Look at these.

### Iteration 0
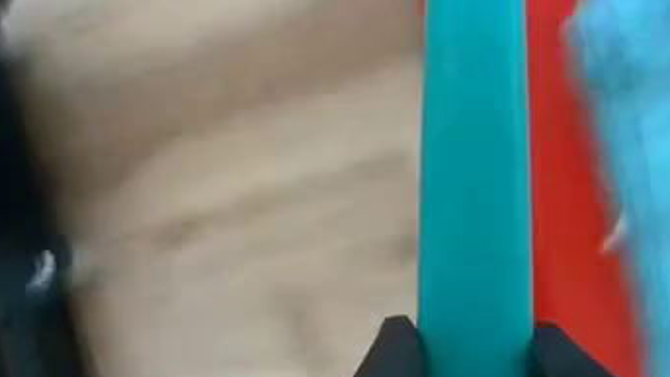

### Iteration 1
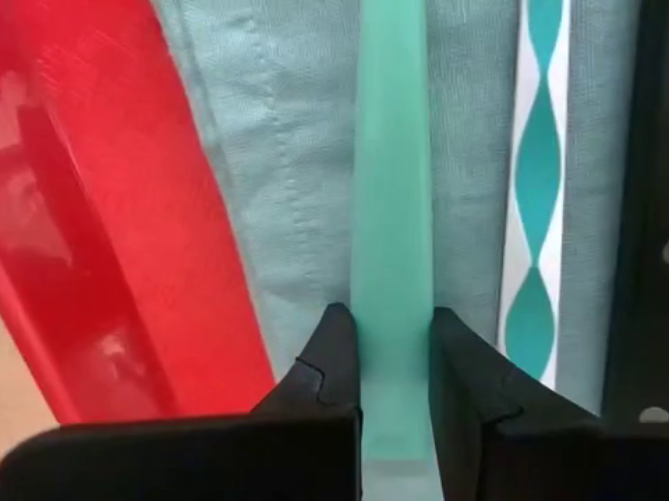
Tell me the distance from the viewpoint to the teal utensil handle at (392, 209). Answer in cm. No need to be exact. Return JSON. {"value_cm": 9}
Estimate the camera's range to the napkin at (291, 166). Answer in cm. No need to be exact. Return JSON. {"value_cm": 10}
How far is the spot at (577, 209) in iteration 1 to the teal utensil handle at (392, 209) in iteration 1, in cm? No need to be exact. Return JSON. {"value_cm": 4}
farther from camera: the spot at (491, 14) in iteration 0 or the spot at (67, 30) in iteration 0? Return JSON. {"value": "spot at (67, 30) in iteration 0"}
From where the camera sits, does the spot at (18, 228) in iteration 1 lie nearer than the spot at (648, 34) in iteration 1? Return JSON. {"value": false}
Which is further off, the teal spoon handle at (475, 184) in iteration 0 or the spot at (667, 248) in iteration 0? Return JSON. {"value": "spot at (667, 248) in iteration 0"}
